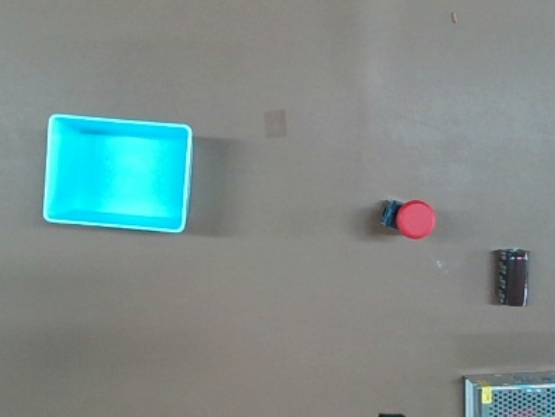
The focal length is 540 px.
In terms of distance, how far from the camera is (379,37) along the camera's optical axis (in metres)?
0.609

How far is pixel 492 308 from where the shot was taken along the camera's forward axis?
0.626 meters

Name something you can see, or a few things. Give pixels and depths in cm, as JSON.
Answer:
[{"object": "cyan box", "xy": [118, 172], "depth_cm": 60.3}, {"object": "red button", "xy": [414, 220], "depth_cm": 53.9}]

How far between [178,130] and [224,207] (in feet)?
0.349

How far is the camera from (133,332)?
2.001 ft

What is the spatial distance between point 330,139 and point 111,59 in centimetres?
26.0

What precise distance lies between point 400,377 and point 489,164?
0.262 metres

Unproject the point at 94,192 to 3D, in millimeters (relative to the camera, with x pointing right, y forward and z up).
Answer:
(-207, 602, 18)

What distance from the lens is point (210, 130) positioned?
0.606m

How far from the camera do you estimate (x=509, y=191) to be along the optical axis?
24.45 inches

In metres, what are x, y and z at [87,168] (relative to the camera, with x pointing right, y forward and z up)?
(-0.213, 0.599, 0.044)

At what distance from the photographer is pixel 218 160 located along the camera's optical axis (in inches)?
23.92

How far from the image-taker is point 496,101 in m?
0.617

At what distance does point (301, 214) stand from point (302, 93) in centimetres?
13.5

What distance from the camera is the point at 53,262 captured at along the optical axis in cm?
60.4
